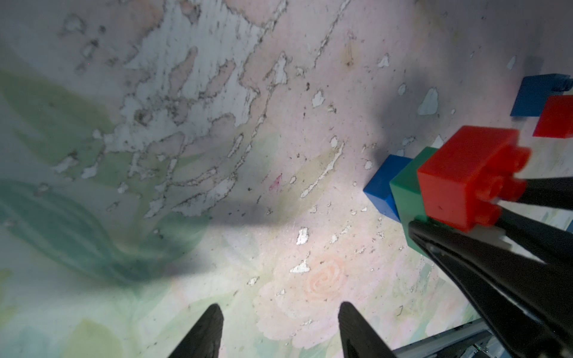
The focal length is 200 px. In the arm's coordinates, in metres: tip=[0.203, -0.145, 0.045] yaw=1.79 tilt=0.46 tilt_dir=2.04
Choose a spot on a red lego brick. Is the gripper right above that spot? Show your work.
Red lego brick: at (466, 175)
Going straight down, the gripper lands at: (257, 261)
Offset right in the picture ≈ 0.067 m
Offset up in the picture ≈ 0.058 m
Picture right, in the arm's axes = (cos(yaw), sin(yaw)) = (cos(1.79), sin(1.79)) = (-0.217, 0.976)
Picture up, in the arm's axes = (-sin(yaw), cos(yaw)) = (-0.976, -0.217)
Move = offset right · picture right + offset up · picture up = 0.067 · (-0.217, 0.976) + 0.058 · (-0.976, -0.217) = (-0.071, 0.053) m
Target = tip + move = (0.203, -0.145) + (-0.071, 0.053) = (0.132, -0.092) m
Distance to move = √((-0.071)² + 0.053²) = 0.089 m
Lined up (within 0.02 m)? 0.089 ≥ 0.02, so no
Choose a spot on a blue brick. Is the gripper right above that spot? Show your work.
Blue brick: at (377, 190)
Going straight down, the gripper lands at: (257, 261)
Offset right in the picture ≈ 0.082 m
Offset up in the picture ≈ 0.033 m
Picture right, in the arm's axes = (cos(yaw), sin(yaw)) = (cos(1.79), sin(1.79)) = (-0.217, 0.976)
Picture up, in the arm's axes = (-sin(yaw), cos(yaw)) = (-0.976, -0.217)
Move = offset right · picture right + offset up · picture up = 0.082 · (-0.217, 0.976) + 0.033 · (-0.976, -0.217) = (-0.050, 0.073) m
Target = tip + move = (0.203, -0.145) + (-0.050, 0.073) = (0.153, -0.072) m
Distance to move = √((-0.050)² + 0.073²) = 0.088 m
Lined up (within 0.02 m)? 0.088 ≥ 0.02, so no
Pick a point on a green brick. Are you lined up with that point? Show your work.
Green brick: at (404, 185)
Going straight down, the gripper lands at: (257, 261)
Offset right in the picture ≈ 0.071 m
Offset up in the picture ≈ 0.046 m
Picture right, in the arm's axes = (cos(yaw), sin(yaw)) = (cos(1.79), sin(1.79)) = (-0.217, 0.976)
Picture up, in the arm's axes = (-sin(yaw), cos(yaw)) = (-0.976, -0.217)
Move = offset right · picture right + offset up · picture up = 0.071 · (-0.217, 0.976) + 0.046 · (-0.976, -0.217) = (-0.060, 0.059) m
Target = tip + move = (0.203, -0.145) + (-0.060, 0.059) = (0.143, -0.086) m
Distance to move = √((-0.060)² + 0.059²) = 0.084 m
Lined up (within 0.02 m)? 0.084 ≥ 0.02, so no
